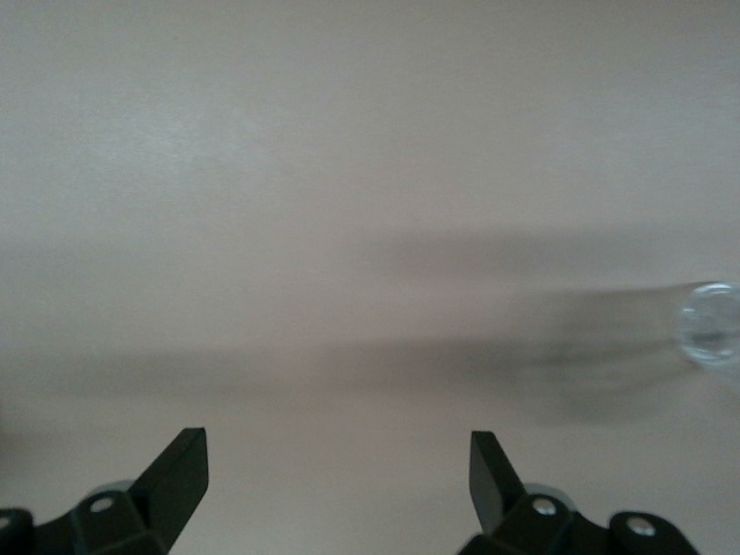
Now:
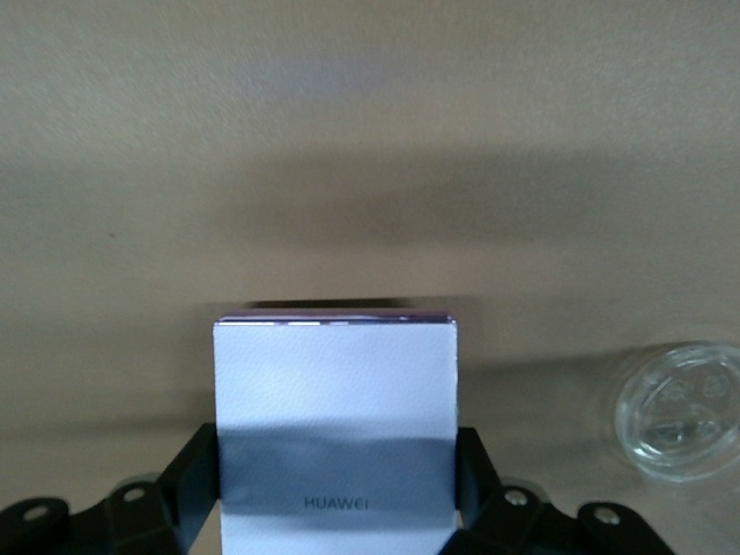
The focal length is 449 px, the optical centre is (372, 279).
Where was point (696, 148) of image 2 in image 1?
[707, 174]
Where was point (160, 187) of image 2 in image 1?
[441, 195]
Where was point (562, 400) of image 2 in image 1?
[640, 313]
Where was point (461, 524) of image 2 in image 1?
on the gripper
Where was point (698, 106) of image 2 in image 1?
[707, 153]
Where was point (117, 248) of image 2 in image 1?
[417, 225]
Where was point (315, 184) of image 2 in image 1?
[514, 194]
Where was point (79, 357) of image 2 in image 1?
[388, 282]
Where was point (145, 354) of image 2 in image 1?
[421, 280]
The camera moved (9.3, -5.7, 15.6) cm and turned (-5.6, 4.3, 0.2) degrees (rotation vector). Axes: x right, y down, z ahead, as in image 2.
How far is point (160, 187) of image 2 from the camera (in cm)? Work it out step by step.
Same point in image 1: (441, 195)
Lens distortion: small
Without the rotation = (441, 195) rotated by (5.6, -4.3, -0.2) degrees = (408, 149)
Parallax in x = 408 - 160 = 248 px
Pixels from centre = 408 - 372 = 36 px
Depth = (focal length * move right - pixels from centre * move ahead) / parallax = (449 * 9.3 - 36 * 15.6) / 248 = (4175.7 - 561.6) / 248 = 3614.1 / 248 = 14.6 cm
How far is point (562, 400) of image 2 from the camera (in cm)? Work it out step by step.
Same point in image 1: (640, 313)
Lens distortion: small
Without the rotation = (640, 313) rotated by (5.6, -4.3, -0.2) degrees = (596, 268)
Parallax in y = 268 - 400 = -132 px
Pixels from centre = 268 - 279 = -11 px
Depth = (focal length * move down - pixels from centre * move ahead) / parallax = (449 * (-5.7) - (-11) * 15.6) / (-132) = (-2559.3 - (-171.6)) / (-132) = -2387.7 / (-132) = 18.1 cm
